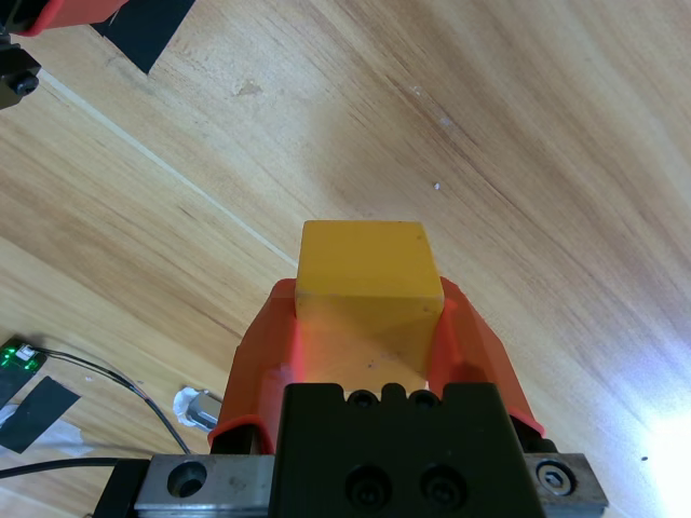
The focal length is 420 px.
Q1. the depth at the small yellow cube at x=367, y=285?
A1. Depth: 4.7 inches.

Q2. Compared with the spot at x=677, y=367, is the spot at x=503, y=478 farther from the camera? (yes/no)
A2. no

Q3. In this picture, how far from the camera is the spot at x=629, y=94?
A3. The spot at x=629, y=94 sits about 7.0 inches away.

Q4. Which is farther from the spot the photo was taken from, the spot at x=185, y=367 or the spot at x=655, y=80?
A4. That would be the spot at x=185, y=367.

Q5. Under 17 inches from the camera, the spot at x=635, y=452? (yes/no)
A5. yes

